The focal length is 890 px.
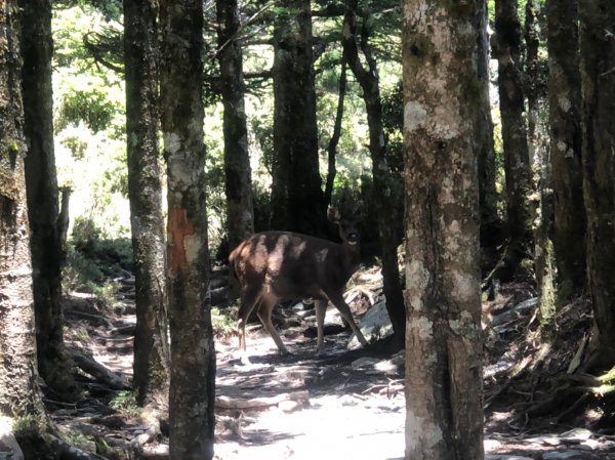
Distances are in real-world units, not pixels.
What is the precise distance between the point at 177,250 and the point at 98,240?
1979 centimetres

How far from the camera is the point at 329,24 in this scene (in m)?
31.8

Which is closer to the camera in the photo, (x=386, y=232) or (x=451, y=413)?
(x=451, y=413)

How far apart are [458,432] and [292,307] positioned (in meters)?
13.8

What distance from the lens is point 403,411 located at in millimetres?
10648

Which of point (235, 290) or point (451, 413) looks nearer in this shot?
point (451, 413)

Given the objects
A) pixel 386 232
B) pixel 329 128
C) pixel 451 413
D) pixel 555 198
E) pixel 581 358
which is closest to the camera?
pixel 451 413

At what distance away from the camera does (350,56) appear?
12891 mm

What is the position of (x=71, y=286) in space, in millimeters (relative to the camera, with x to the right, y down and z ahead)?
(-4896, 1168, 18344)

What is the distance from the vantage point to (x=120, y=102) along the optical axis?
31.0 m

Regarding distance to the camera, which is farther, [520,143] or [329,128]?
[329,128]

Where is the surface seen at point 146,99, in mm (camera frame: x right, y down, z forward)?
(-1704, -1374, 9344)

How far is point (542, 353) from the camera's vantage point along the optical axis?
1033 centimetres

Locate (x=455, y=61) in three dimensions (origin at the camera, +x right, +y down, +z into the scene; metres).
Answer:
(0.93, -1.06, 5.56)

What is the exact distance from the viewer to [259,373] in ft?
44.2

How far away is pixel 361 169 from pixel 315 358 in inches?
822

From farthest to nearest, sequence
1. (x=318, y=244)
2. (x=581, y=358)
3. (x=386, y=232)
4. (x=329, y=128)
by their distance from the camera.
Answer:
1. (x=329, y=128)
2. (x=318, y=244)
3. (x=386, y=232)
4. (x=581, y=358)

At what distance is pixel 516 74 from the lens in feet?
47.0

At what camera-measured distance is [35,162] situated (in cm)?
955

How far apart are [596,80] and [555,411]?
3.40m

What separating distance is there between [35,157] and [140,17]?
1886mm

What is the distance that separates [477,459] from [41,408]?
10.9ft

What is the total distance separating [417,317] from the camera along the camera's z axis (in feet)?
18.9
